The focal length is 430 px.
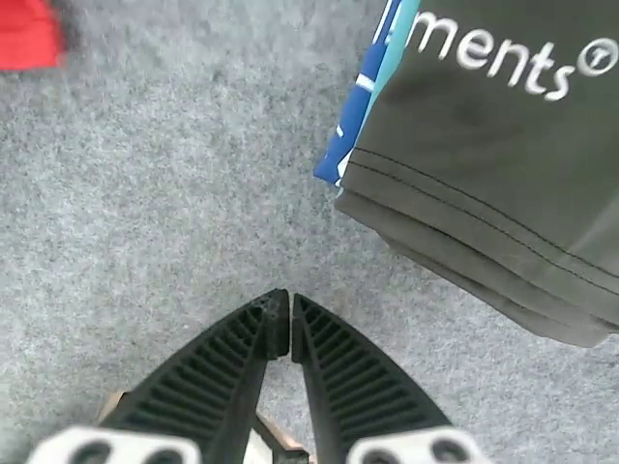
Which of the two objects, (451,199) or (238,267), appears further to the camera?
(238,267)

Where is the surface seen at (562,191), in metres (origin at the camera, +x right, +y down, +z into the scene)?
(0.093, -0.016, 0.167)

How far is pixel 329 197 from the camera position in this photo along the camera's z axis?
0.773ft

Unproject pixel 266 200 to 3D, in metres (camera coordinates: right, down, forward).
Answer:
(-0.028, -0.017, 0.234)

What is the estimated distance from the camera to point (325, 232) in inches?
9.49

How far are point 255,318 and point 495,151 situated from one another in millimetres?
113

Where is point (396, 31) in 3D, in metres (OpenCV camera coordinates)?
(0.034, -0.088, 0.192)

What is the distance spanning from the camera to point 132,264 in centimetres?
24.1

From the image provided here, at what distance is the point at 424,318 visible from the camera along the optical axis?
0.853 ft

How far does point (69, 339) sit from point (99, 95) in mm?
140

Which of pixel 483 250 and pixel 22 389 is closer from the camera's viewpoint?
pixel 483 250

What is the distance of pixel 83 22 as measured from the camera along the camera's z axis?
206 mm

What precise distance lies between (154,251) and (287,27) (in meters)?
0.136

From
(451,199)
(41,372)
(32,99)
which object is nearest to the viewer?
(451,199)

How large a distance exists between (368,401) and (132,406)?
0.152 feet

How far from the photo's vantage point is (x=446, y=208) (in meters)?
0.173

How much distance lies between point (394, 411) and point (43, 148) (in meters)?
0.220

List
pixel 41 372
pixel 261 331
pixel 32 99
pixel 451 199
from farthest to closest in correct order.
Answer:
pixel 41 372, pixel 32 99, pixel 451 199, pixel 261 331

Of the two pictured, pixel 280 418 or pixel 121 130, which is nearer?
pixel 121 130

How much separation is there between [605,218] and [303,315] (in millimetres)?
124

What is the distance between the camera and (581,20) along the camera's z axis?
15.8 cm

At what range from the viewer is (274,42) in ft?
0.695

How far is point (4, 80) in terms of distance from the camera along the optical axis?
211 millimetres
